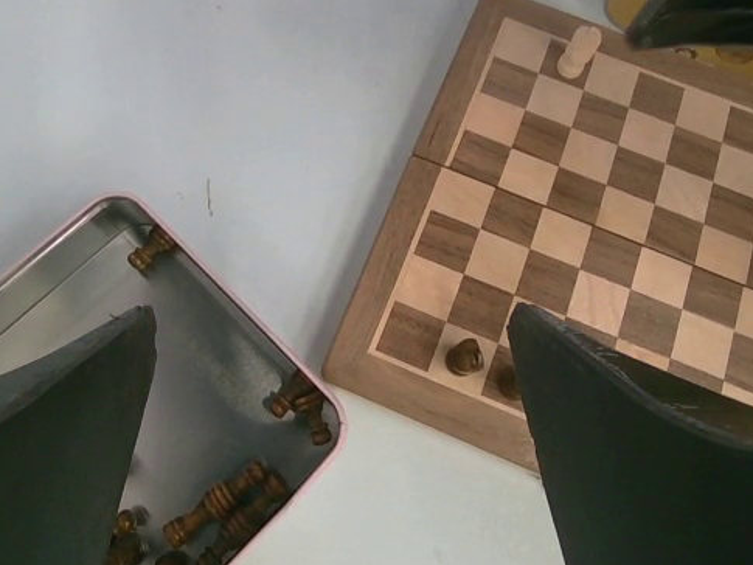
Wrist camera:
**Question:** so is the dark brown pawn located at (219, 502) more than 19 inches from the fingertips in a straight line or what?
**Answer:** no

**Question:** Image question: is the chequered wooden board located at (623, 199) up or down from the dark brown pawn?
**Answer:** up

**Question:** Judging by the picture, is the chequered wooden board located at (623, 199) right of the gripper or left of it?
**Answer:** right

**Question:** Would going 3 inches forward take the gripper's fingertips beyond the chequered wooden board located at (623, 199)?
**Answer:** no

